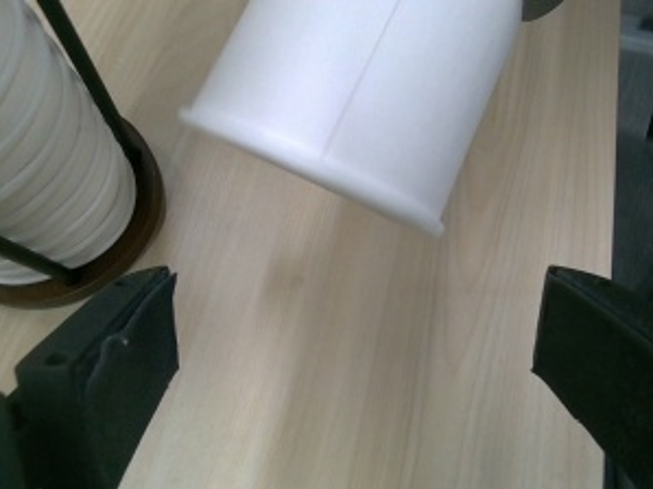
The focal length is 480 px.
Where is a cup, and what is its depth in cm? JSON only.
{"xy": [372, 99], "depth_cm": 10.5}
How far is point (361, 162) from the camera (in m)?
0.10
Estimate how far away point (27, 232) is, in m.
0.17
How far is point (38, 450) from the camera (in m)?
0.07
